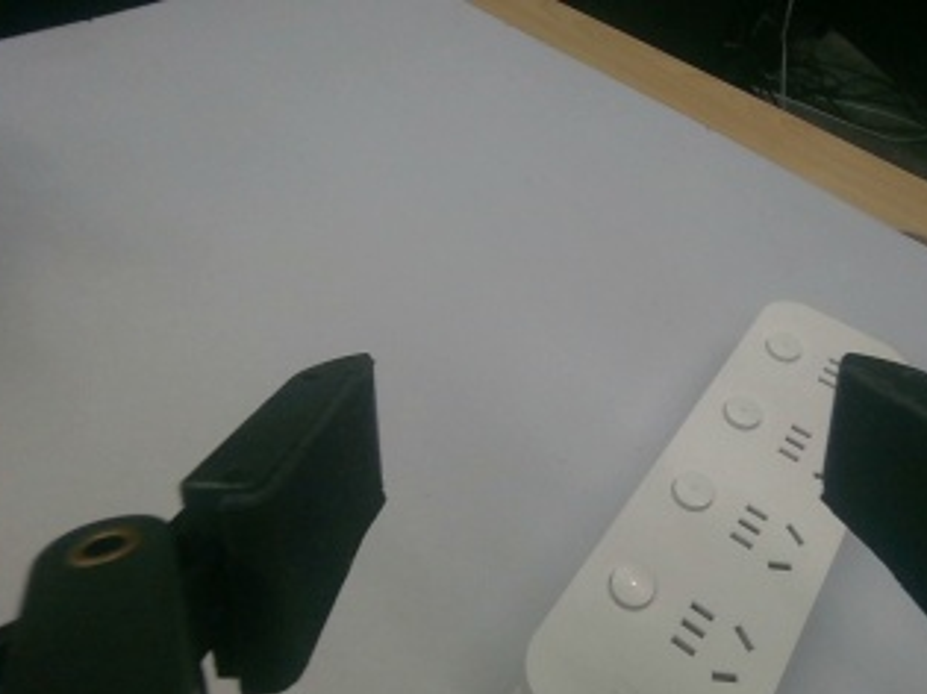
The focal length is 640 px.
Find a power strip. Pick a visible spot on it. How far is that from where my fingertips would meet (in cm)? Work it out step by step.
Where the fingertips would meet: at (582, 389), depth: about 11.2 cm
Power strip: at (672, 624), depth: about 19.6 cm
Forward = object depth - fingertip depth = 19.6 - 11.2 = 8.4 cm
Right of the fingertips: about 3.4 cm
Down from the fingertips: about 7.7 cm
Straight-line distance = sqrt(forward^2 + right^2 + down^2) = sqrt(8.4^2 + 3.4^2 + 7.7^2) = 11.9 cm
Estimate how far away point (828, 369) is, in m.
0.263
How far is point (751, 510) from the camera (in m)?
0.222
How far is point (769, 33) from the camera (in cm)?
158.7
